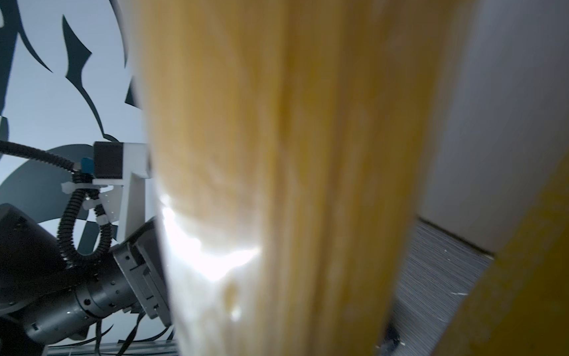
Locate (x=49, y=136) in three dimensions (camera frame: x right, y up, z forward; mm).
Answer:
(-456, 75, 400)

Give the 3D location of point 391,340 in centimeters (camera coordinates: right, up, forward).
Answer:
(16.9, -24.0, 36.3)

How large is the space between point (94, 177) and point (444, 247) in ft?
1.535

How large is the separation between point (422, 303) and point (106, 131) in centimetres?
65.9

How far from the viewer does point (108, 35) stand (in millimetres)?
402

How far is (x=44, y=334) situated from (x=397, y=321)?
46.1 centimetres

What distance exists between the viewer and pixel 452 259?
358 millimetres

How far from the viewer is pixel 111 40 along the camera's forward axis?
0.406 metres

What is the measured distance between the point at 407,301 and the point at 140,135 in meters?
0.601

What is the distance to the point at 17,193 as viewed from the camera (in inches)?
15.48

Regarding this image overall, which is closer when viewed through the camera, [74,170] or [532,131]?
[74,170]

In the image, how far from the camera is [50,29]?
1.188 feet

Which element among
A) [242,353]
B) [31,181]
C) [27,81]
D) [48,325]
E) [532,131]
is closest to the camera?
[242,353]

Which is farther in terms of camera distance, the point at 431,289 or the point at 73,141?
the point at 73,141

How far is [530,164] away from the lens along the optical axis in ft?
0.918

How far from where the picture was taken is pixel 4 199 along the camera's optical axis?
38.6 cm

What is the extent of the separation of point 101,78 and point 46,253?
38.7cm

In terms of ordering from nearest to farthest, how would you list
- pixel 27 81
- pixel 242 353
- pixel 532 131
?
1. pixel 242 353
2. pixel 532 131
3. pixel 27 81

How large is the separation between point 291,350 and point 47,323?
252mm

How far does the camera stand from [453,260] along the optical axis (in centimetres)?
35.6

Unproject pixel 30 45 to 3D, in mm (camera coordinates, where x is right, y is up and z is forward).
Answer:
(-438, 213, 355)

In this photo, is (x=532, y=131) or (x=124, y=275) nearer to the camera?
(x=124, y=275)

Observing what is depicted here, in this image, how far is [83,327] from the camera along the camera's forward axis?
0.621 ft
